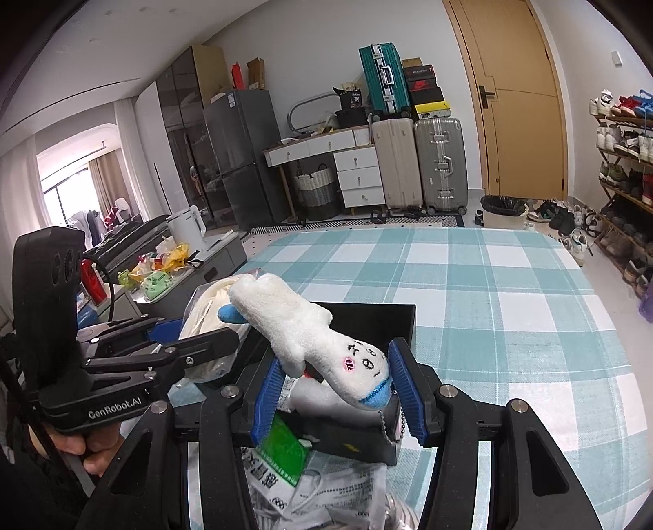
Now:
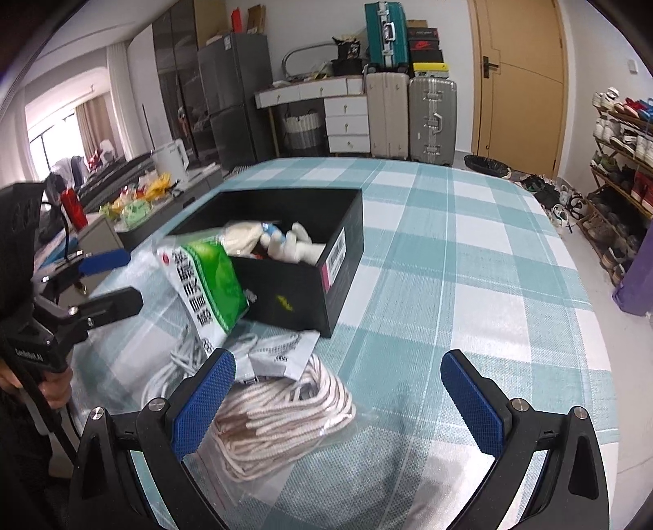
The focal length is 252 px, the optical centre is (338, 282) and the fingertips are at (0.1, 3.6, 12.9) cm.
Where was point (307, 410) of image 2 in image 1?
out of view
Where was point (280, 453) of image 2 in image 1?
out of view
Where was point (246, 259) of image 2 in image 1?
[305, 418]
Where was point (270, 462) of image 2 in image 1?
out of view
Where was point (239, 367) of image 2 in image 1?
[316, 516]
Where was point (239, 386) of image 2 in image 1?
[316, 526]
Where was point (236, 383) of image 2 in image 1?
[312, 523]
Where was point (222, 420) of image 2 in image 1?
out of view
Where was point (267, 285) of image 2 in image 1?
[331, 435]
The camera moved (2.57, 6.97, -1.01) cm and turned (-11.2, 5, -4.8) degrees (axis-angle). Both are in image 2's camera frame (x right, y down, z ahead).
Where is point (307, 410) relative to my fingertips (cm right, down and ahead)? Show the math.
Same point in image 1: out of view, so can't triangulate
Depth by eye ~ 13.1 cm
Right of the camera ~ -1.8 cm
Down from the camera ~ 7.4 cm
Offset = (right, down, depth) - fingertips = (-1.8, 7.4, 13.1) - (0.1, 3.6, 12.9) = (-1.9, 3.8, 0.2) cm
Is that point where the fingertips would close? no
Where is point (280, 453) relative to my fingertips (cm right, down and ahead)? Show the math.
Same point in image 1: out of view, so can't triangulate
Depth by eye ~ 11.5 cm
Right of the camera ~ -3.3 cm
Down from the camera ~ 9.6 cm
Offset = (right, down, depth) - fingertips = (-3.3, 9.6, 11.5) - (0.1, 3.6, 12.9) = (-3.4, 6.0, -1.4) cm
Is that point where the fingertips would close? no
